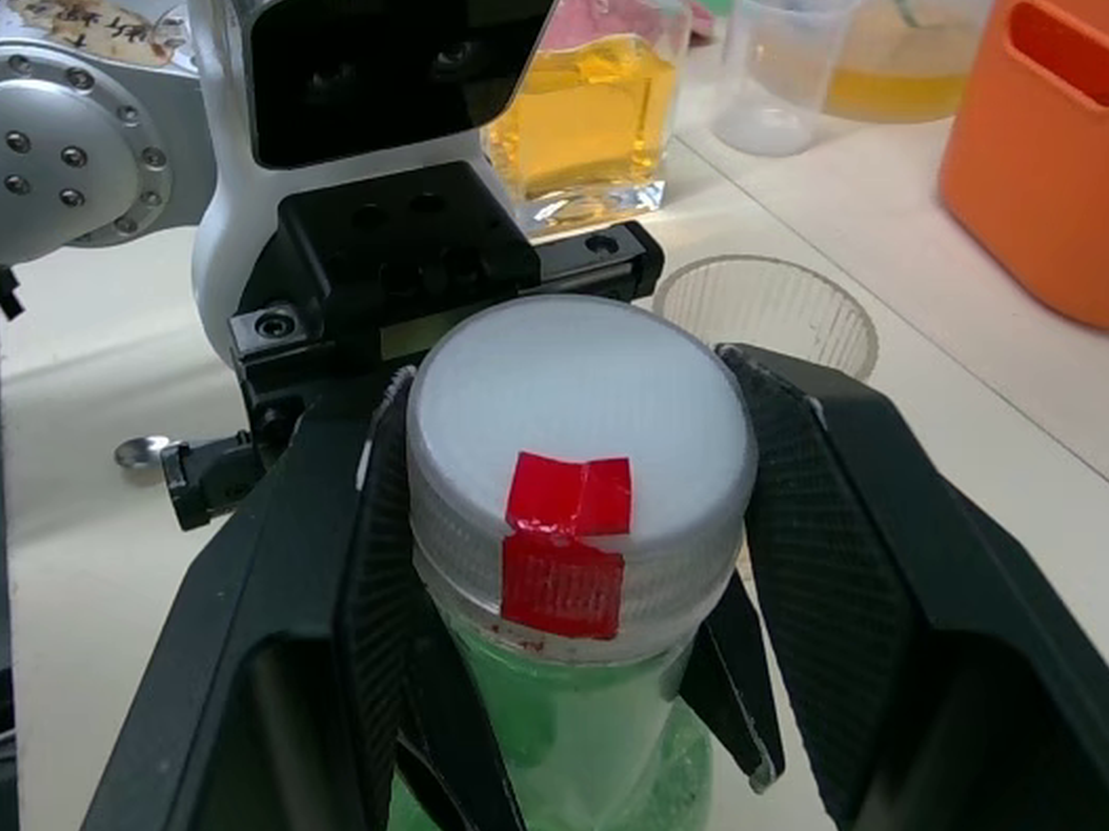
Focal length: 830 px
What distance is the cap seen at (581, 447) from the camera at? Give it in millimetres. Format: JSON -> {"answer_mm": 81}
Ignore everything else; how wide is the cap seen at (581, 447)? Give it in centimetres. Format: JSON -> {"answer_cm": 3.3}
